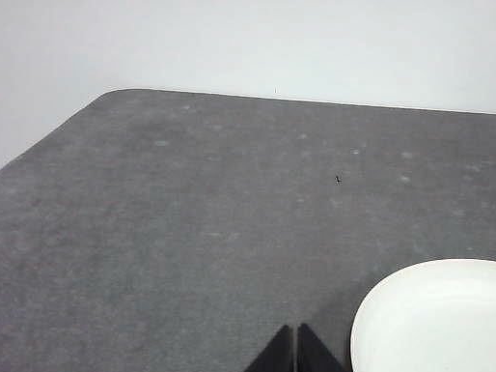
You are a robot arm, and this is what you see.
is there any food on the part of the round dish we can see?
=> no, the part in view is empty.
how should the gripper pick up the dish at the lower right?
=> pinch it gently by the rim and keep it level as you lift.
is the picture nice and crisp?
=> not really, it's a bit soft and grainy, and the dark shape at the bottom edge is blurry.
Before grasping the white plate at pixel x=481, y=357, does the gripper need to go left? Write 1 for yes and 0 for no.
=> 0
